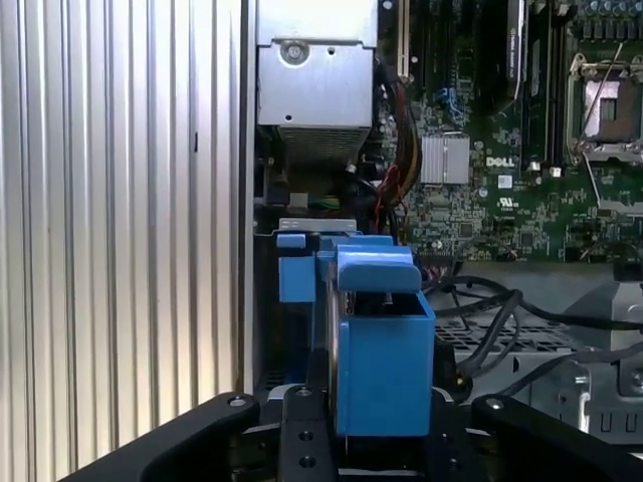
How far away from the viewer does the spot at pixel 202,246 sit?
About 37.8 centimeters

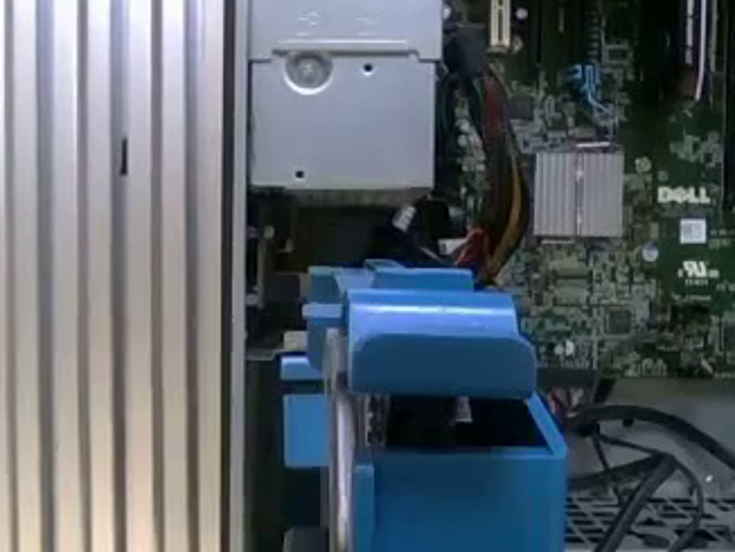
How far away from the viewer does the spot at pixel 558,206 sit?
About 44.9 centimeters

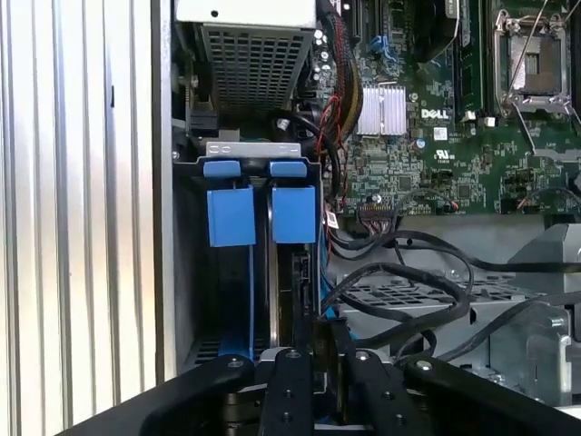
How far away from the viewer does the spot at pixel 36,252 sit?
About 29.1 centimeters

